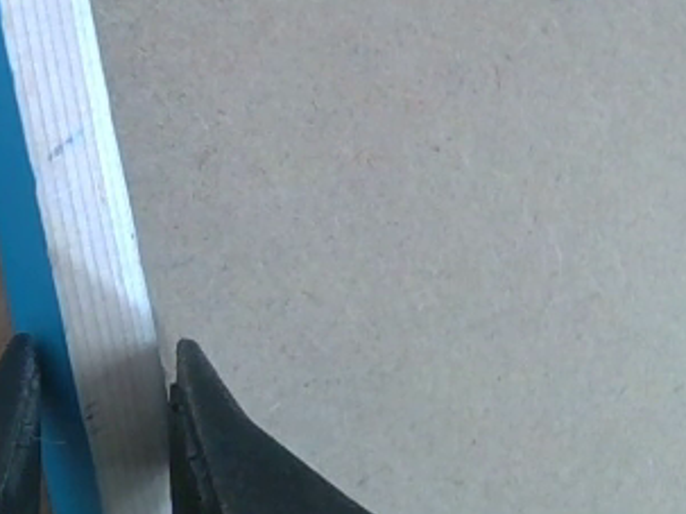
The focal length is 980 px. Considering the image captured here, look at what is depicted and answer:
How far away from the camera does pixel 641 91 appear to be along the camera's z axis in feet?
0.755

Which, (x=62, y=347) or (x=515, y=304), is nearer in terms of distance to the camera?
(x=62, y=347)

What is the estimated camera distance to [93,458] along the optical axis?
0.451 ft

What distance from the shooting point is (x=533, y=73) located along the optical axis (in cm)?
20.8

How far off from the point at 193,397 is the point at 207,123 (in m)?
0.057

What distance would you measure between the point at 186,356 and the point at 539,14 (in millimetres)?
116

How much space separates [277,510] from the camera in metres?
0.085

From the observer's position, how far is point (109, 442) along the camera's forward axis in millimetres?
139

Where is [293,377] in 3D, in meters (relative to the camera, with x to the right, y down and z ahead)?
(-0.009, 0.020, 0.170)

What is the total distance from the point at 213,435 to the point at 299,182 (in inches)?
2.95

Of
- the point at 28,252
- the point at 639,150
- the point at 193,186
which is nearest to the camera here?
the point at 28,252

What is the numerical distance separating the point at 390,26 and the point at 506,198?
43 mm

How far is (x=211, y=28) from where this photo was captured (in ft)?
0.524

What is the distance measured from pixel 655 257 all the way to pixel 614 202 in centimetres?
1.8

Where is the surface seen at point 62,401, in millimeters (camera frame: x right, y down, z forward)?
(-41, 21, 138)

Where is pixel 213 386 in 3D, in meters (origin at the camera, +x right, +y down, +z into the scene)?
(-0.016, 0.016, 0.122)

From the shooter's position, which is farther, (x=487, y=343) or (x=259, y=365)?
(x=487, y=343)

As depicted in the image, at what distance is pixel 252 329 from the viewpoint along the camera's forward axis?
6.49 inches

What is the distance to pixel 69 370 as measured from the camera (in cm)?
13.6

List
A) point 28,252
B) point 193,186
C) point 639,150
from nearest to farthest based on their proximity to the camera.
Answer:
point 28,252
point 193,186
point 639,150

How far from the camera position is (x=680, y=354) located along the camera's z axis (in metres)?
0.238

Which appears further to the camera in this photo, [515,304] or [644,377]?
[644,377]

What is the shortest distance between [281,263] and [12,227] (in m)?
0.049
